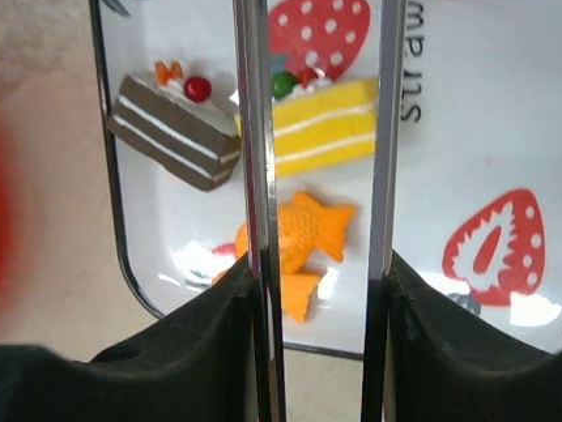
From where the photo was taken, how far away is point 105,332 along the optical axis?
0.35 meters

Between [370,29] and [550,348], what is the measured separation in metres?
0.17

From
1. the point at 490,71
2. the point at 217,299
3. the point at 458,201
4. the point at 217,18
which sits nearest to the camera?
the point at 217,299

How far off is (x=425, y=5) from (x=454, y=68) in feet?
0.10

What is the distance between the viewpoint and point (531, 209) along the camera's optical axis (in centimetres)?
22.4

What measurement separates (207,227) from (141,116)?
7.1 cm

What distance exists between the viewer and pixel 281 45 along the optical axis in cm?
24.8

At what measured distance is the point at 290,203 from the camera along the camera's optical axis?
259 millimetres

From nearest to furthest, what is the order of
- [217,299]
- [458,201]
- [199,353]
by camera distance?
[199,353] < [217,299] < [458,201]

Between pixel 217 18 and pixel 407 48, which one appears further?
pixel 217 18

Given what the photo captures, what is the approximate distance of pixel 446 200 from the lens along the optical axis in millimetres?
238

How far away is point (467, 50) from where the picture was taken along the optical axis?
0.22 metres

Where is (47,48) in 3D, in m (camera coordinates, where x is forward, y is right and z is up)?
(0.304, -0.134, 0.094)

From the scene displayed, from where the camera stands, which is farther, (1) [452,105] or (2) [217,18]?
(2) [217,18]

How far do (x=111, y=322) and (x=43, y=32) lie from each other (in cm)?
18.2

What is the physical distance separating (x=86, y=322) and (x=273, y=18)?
235 millimetres

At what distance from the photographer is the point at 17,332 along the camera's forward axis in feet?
1.26

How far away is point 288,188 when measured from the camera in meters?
0.27

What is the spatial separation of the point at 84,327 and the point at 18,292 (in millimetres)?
56

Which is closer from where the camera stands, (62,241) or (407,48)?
(407,48)

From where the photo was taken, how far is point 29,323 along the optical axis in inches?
14.78

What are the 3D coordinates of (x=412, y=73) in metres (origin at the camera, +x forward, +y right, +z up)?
(0.229, 0.060, 0.063)

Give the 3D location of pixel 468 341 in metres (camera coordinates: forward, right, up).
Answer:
(0.077, 0.029, -0.020)
